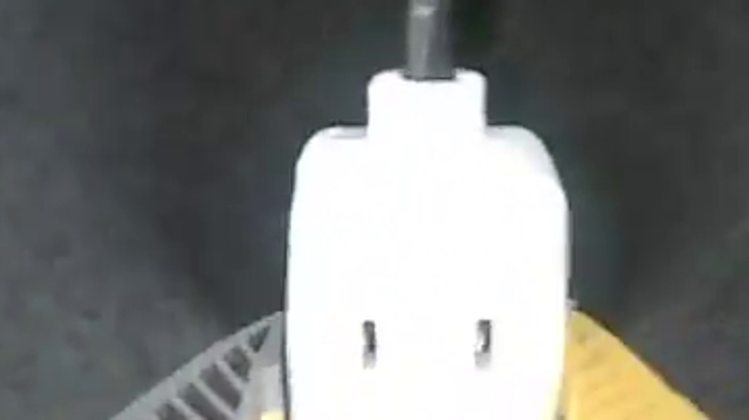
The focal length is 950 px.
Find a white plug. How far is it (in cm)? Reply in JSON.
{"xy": [427, 262], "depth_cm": 10.5}
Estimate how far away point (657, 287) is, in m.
0.123
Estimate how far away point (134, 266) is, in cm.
12.3
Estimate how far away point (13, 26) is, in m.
0.109
